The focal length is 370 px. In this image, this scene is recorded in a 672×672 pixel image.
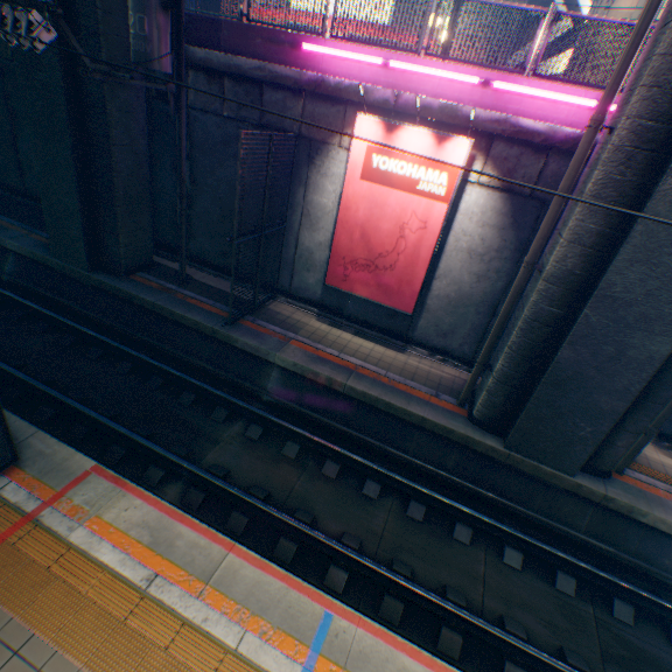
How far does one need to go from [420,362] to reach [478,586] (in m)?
5.42

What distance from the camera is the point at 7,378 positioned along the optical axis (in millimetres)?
8942

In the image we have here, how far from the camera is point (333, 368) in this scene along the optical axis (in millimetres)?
9693

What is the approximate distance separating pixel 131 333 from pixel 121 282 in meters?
1.59

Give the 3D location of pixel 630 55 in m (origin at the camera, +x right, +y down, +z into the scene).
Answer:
(4.56, -4.34, 5.61)

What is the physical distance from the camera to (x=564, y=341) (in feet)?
23.0

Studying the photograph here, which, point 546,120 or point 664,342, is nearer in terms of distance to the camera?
point 664,342

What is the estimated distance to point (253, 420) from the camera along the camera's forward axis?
9.31m

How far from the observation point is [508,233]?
8.97 metres

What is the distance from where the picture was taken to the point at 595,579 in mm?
7316

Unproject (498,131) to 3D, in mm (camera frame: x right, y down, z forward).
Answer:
(3558, -4473, 7994)

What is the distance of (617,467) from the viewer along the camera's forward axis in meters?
8.35

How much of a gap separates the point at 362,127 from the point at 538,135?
12.6 feet

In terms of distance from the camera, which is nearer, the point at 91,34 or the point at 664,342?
the point at 664,342

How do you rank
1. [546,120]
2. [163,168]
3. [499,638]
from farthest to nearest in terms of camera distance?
[163,168]
[546,120]
[499,638]

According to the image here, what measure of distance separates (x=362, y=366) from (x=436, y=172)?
5.09 metres

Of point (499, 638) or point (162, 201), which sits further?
point (162, 201)

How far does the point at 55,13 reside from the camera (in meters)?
6.18

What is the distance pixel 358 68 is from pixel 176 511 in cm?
1020

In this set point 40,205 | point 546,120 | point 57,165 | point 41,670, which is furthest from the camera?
point 40,205

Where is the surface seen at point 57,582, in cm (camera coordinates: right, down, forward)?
(-345, 306, 476)

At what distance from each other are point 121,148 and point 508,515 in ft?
43.9

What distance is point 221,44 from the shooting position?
10.0 metres
